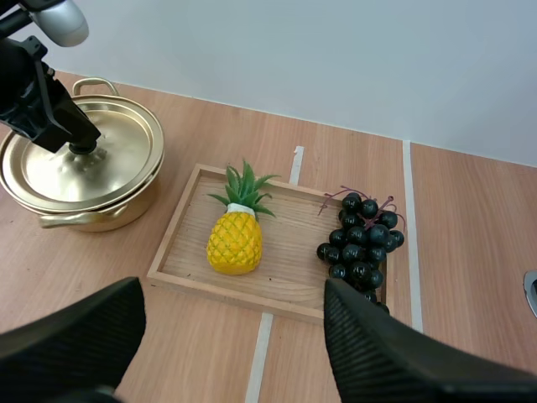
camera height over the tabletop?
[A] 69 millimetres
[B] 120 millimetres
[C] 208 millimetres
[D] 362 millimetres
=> [D] 362 millimetres
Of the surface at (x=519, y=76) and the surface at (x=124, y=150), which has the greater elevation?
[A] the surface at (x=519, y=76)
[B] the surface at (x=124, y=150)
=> [A] the surface at (x=519, y=76)
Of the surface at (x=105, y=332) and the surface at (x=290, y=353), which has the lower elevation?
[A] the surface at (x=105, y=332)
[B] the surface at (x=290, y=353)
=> [B] the surface at (x=290, y=353)
